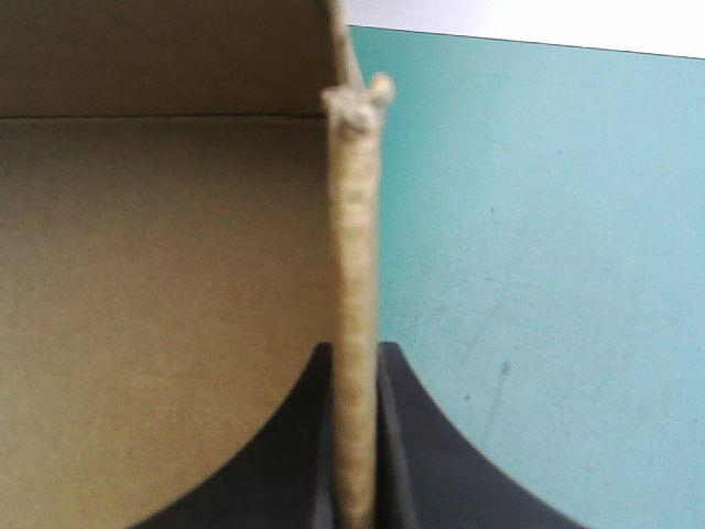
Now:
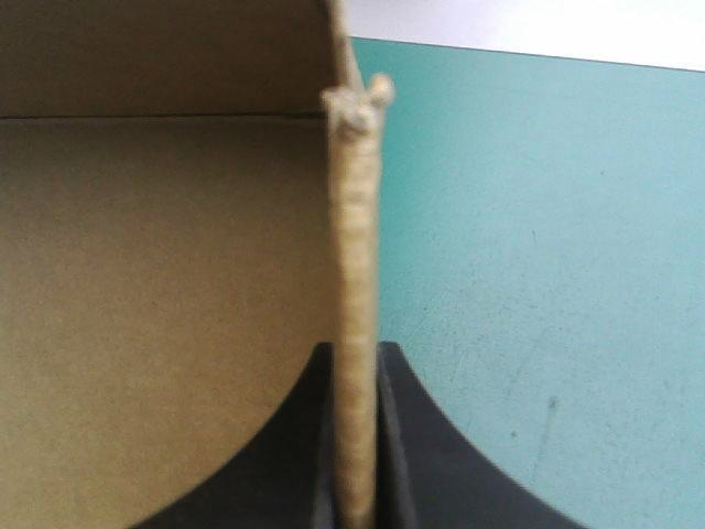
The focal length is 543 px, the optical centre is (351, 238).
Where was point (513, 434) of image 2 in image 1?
[468, 397]
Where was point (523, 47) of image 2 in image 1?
[490, 33]
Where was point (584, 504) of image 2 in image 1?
[531, 460]
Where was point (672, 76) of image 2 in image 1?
[630, 60]
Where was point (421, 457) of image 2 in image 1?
on the gripper
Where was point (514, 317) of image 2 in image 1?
[472, 290]
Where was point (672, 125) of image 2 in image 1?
[628, 107]
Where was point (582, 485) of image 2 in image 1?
[529, 443]
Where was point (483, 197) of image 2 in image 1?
[446, 177]
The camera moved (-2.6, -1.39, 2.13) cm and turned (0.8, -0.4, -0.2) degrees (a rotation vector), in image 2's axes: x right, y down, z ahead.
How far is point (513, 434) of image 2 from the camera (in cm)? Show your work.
In image 1: (468, 397)
Lens distortion: small
Corrected for the turn = (468, 397) rotated by (-0.8, 0.4, 0.2) degrees = (472, 406)
Disparity in x = 472 - 513 = -41 px
Pixels from centre = 472 - 351 = 121 px
Depth = (focal length × move right - pixels from centre × move ahead) / disparity = (543 × (-2.6) - 121 × 2.13) / (-41) = (-1411.8 - 257.73) / (-41) = -1669.53 / (-41) = 40.7 cm
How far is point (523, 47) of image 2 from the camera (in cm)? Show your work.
In image 1: (490, 33)
Lens distortion: small
Corrected for the turn = (490, 33) rotated by (-0.8, 0.4, 0.2) degrees = (494, 42)
Disparity in x = 494 - 523 = -29 px
Pixels from centre = 494 - 351 = 143 px
Depth = (focal length × move right - pixels from centre × move ahead) / disparity = (543 × (-2.6) - 143 × 2.13) / (-29) = (-1411.8 - 304.59) / (-29) = -1716.39 / (-29) = 59.2 cm
